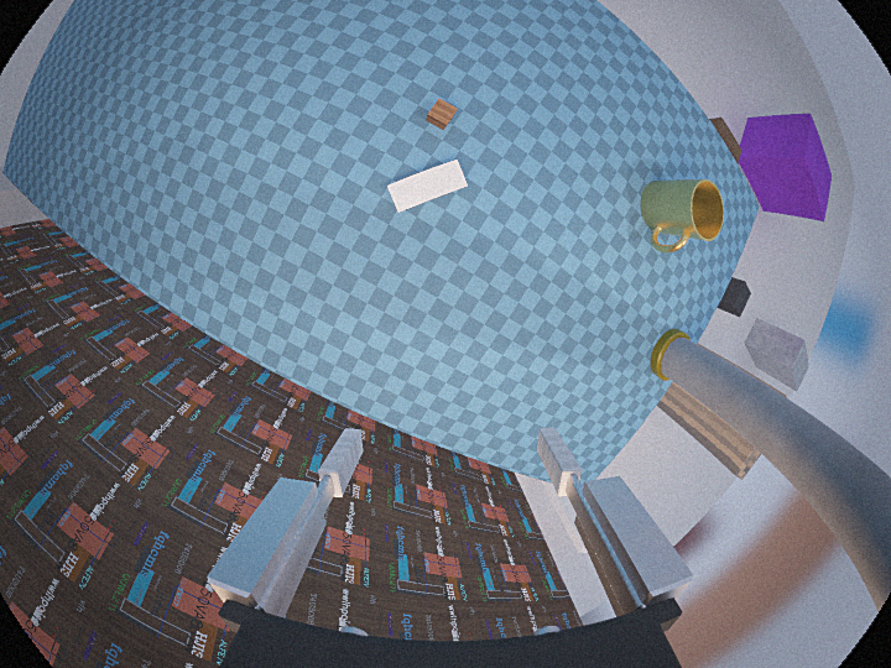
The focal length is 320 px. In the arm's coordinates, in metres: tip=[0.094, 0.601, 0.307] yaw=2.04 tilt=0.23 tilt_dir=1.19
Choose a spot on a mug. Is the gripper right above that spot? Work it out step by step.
Mug: at (675, 210)
Going straight down, the gripper lands at: (416, 302)
Gap right in the image ≈ 0.311 m
Gap up in the image ≈ 0.126 m
Image right, in the arm's axes = (cos(yaw), sin(yaw)) = (cos(2.04), sin(2.04)) = (-0.452, 0.892)
Image up, in the arm's axes = (-sin(yaw), cos(yaw)) = (-0.892, -0.452)
Move = gap right · image right + gap up · image up = 0.311 · (-0.452, 0.892) + 0.126 · (-0.892, -0.452) = (-0.253, 0.220) m
Target = tip + move = (0.094, 0.601) + (-0.253, 0.220) = (-0.159, 0.821) m
Distance to move = √((-0.253)² + 0.220²) = 0.335 m
Lined up (within 0.02 m)? 0.335 ≥ 0.02, so no
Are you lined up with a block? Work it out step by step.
Block: at (427, 186)
Going straight down, the gripper lands at: (416, 302)
Gap right in the image ≈ 0.015 m
Gap up in the image ≈ 0.131 m
Image right, in the arm's axes = (cos(yaw), sin(yaw)) = (cos(2.04), sin(2.04)) = (-0.452, 0.892)
Image up, in the arm's axes = (-sin(yaw), cos(yaw)) = (-0.892, -0.452)
Move = gap right · image right + gap up · image up = 0.015 · (-0.452, 0.892) + 0.131 · (-0.892, -0.452) = (-0.124, -0.046) m
Target = tip + move = (0.094, 0.601) + (-0.124, -0.046) = (-0.030, 0.555) m
Distance to move = √((-0.124)² + (-0.046)²) = 0.132 m
Lined up (within 0.02 m)? 0.132 ≥ 0.02, so no
